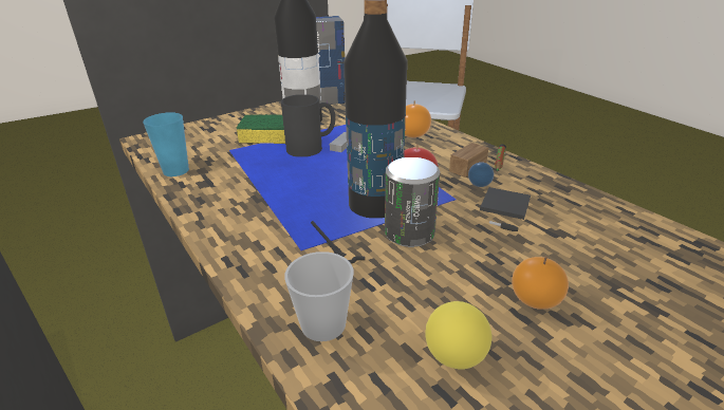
<question>How far away from the viewer does the tile at (505, 203) sit?</question>
<answer>0.736 metres.</answer>
<question>Estimate the camera's range to the box at (331, 58).</question>
<answer>1.107 metres.</answer>
<question>depth check: the ball at (458, 335) beyond point (496, 198)? Write 1 for yes and 0 for no.</question>
<answer>0</answer>
<question>What distance is point (8, 409) from the camera at?</question>
<answer>0.656 metres.</answer>
<question>Determine whether point (498, 262) is positioned at a distance of less than 0.8 metres from the camera. Write 1 for yes and 0 for no.</question>
<answer>1</answer>
<question>Which is closer to where the photo was taken from, point (516, 229) or point (302, 276)?</question>
<answer>Point (302, 276).</answer>
